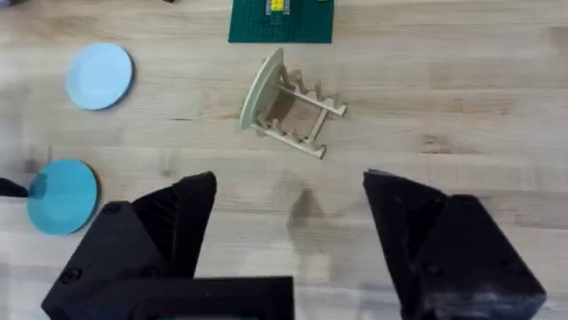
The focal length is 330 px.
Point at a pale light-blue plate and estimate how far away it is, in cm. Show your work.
Position in the image: (99, 72)
Edges: (77, 104), (122, 48)
Span in the image = sqrt((122 - 77)**2 + (104 - 48)**2) = 72 px
True span ~ 11.3 cm
Depth = focal length * true span / span in the image = 330 * 11.3 / 72 = 51.8 cm
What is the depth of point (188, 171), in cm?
47.7
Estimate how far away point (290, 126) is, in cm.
46.7
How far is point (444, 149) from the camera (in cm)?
43.2
